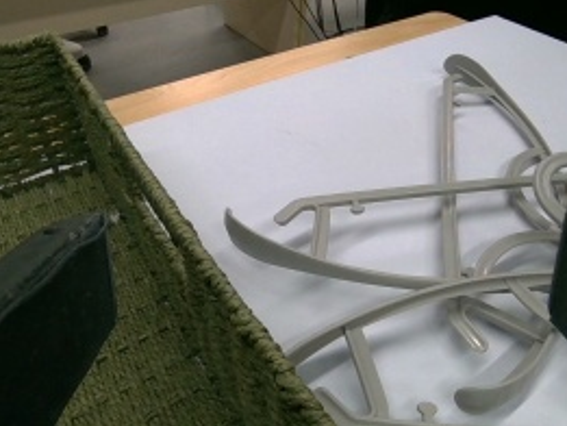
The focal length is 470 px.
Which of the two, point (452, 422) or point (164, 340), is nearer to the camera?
point (452, 422)

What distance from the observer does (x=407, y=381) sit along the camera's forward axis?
268 millimetres

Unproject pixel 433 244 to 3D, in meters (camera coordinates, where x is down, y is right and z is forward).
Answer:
(0.023, 0.110, 0.346)

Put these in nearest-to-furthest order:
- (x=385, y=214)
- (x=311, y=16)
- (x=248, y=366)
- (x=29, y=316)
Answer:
(x=29, y=316) < (x=248, y=366) < (x=385, y=214) < (x=311, y=16)

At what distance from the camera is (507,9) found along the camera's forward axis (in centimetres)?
112.6

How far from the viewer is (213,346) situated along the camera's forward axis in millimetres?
216

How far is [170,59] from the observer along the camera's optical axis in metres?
1.881

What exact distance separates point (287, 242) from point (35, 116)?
8.32 inches

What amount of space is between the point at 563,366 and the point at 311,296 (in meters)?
0.153

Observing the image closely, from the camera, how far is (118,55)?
1.902 meters

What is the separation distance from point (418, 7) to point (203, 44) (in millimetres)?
960

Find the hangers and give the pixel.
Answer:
(474, 224)

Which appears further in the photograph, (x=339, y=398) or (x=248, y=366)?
(x=339, y=398)

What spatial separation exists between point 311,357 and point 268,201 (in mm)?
141

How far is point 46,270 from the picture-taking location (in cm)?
7.2

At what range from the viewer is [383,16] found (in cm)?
151.6

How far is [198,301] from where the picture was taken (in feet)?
0.672

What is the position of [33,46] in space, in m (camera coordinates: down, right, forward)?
(-0.115, -0.172, 0.320)
